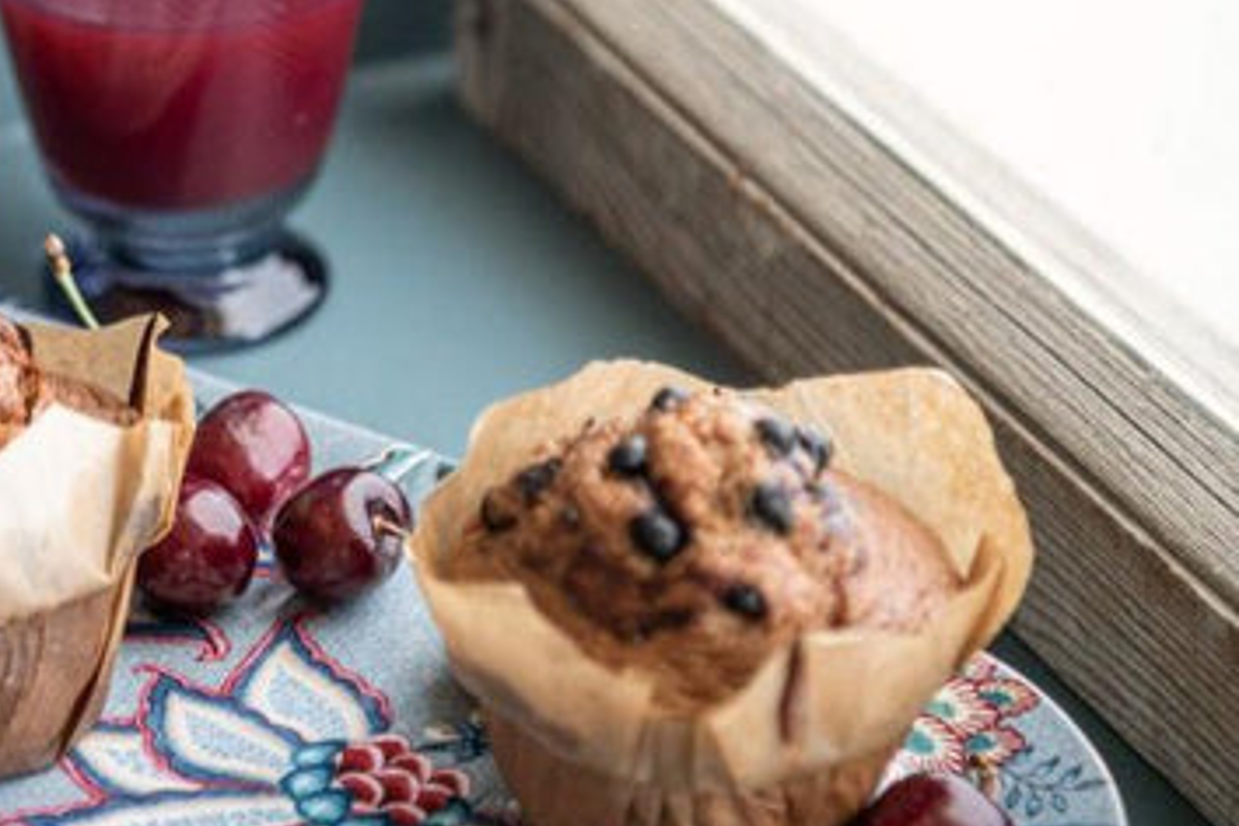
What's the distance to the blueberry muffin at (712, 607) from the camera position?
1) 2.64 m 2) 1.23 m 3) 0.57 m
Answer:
3)
